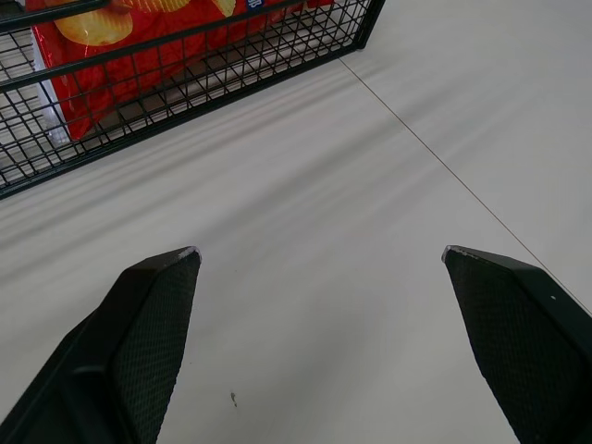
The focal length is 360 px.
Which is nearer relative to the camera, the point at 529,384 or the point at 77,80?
the point at 529,384

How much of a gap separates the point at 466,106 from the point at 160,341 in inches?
14.17

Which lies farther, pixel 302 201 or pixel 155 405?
pixel 302 201

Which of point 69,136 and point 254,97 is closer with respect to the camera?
point 69,136

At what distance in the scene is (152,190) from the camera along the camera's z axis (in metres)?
0.245

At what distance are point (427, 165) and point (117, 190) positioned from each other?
24.1cm

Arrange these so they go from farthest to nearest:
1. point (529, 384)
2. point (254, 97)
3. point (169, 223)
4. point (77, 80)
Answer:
1. point (254, 97)
2. point (169, 223)
3. point (77, 80)
4. point (529, 384)

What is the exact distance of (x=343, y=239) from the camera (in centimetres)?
25.5

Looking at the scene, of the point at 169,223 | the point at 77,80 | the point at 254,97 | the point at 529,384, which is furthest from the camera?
the point at 254,97

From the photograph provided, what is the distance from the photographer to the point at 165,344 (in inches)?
2.95

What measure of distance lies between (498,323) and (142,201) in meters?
0.223

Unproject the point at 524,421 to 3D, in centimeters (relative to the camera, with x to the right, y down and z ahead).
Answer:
(4.4, 3.8, 6.9)

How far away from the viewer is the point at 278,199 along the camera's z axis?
261mm

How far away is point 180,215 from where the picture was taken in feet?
0.788

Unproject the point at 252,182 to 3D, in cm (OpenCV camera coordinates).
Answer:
(-3.4, -3.0, 26.3)

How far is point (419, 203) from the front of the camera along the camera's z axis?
28.3cm

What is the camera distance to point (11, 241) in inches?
8.41

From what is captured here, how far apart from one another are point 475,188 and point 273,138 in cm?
17.4

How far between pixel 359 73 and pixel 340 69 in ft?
0.058

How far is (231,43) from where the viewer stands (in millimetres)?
271

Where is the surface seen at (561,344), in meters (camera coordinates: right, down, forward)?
(0.044, 0.020, 0.060)

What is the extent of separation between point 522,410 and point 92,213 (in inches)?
9.55

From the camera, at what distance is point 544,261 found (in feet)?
0.924
